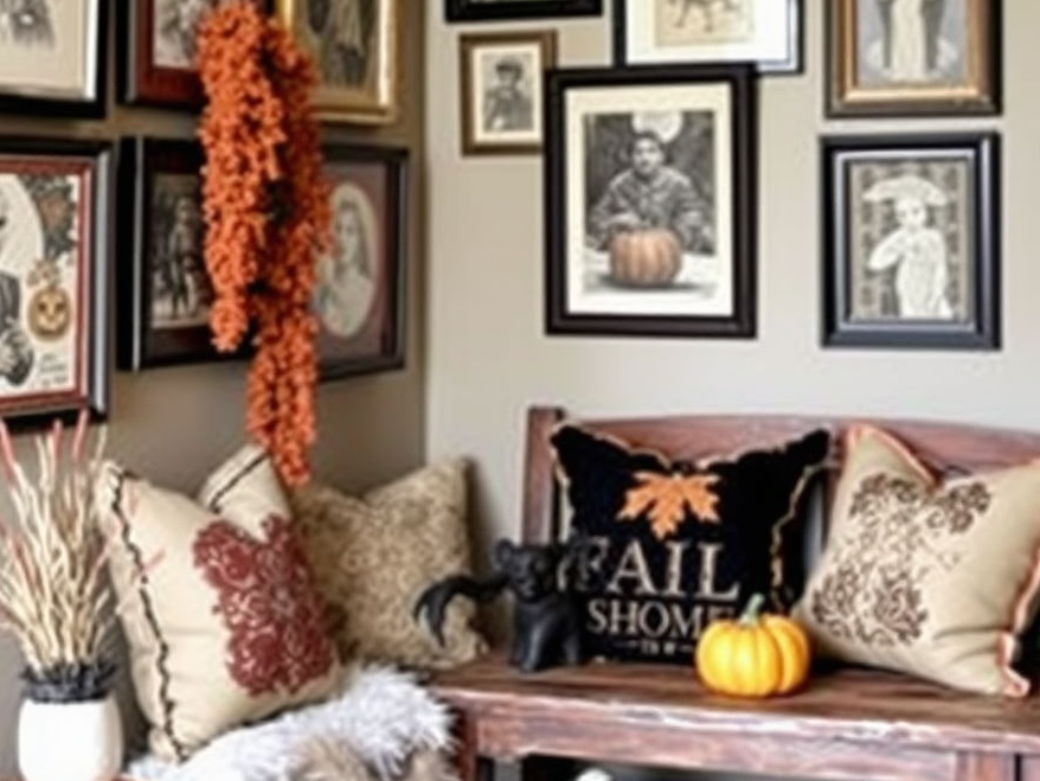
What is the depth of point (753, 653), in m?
3.658
